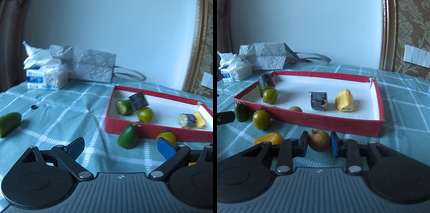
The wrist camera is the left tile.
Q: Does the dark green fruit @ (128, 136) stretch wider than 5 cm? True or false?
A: False.
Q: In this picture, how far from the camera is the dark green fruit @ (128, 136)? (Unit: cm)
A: 18.5 cm.
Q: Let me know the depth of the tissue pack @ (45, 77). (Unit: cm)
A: 32.1 cm.
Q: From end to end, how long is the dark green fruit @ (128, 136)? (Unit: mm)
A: 46 mm.
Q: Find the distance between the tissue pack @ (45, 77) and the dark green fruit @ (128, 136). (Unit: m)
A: 0.315 m.
